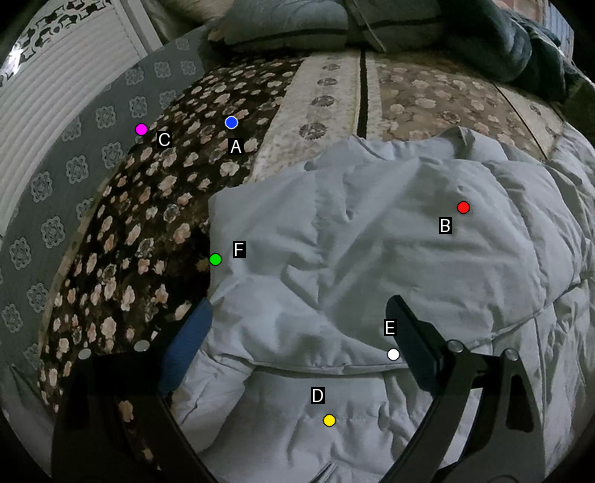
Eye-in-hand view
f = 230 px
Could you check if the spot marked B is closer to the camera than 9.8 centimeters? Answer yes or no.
no

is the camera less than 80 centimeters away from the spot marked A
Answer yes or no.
yes

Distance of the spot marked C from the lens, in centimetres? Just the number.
57

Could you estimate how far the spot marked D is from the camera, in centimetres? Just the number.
14

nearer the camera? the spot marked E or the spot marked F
spot marked E

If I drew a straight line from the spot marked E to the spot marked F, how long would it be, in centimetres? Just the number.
19

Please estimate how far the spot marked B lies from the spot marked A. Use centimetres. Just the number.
50

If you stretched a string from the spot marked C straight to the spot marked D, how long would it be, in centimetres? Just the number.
86

